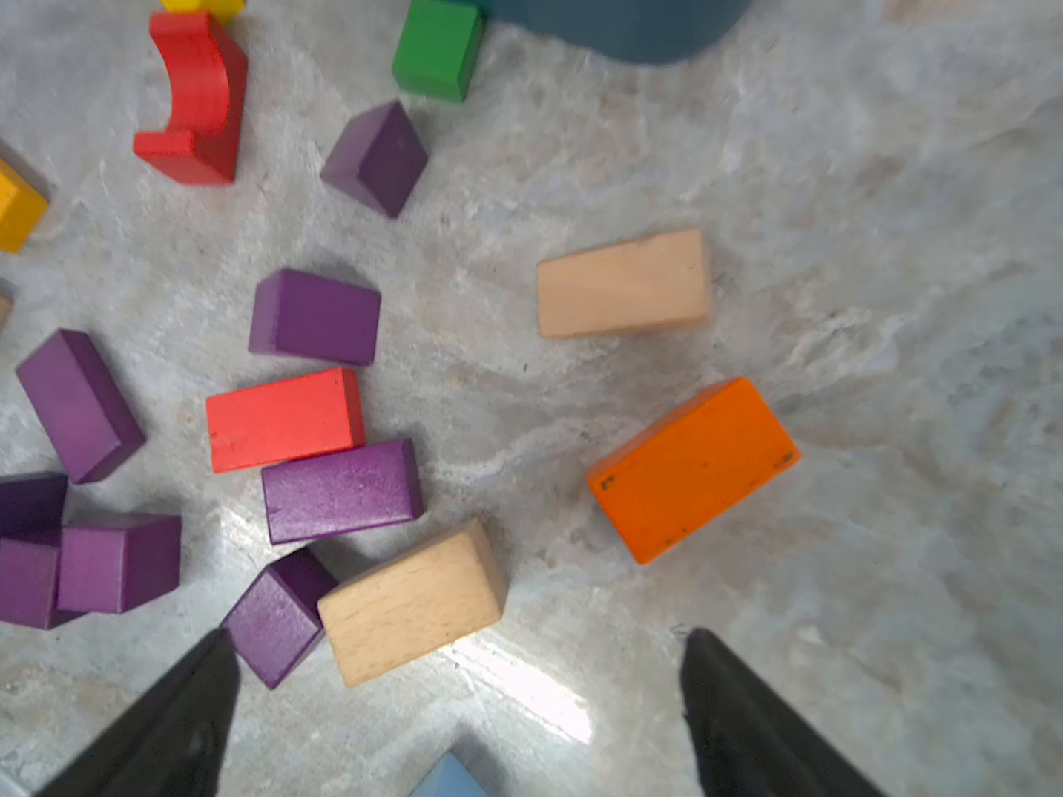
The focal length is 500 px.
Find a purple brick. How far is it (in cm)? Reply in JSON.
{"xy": [90, 424], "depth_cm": 22.5}
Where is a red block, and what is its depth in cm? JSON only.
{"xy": [193, 150], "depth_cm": 21.5}
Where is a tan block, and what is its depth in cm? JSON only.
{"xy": [633, 286], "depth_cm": 19.0}
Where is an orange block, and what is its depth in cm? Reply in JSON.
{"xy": [718, 447], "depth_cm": 17.1}
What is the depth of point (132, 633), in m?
0.229
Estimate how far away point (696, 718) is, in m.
0.090
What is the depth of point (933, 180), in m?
0.192
